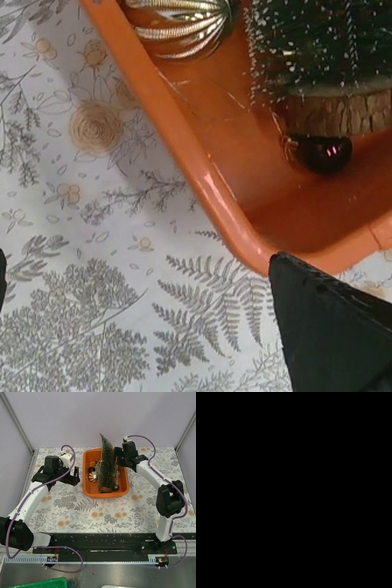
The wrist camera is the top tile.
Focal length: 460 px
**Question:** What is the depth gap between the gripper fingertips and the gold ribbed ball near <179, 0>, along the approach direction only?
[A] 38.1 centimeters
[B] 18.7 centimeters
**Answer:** B

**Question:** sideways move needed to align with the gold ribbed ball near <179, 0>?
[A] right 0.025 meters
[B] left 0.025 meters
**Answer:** A

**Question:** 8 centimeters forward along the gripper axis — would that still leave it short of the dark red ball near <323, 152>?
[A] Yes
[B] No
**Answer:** A

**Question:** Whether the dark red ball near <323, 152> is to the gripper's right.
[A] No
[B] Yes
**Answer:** B

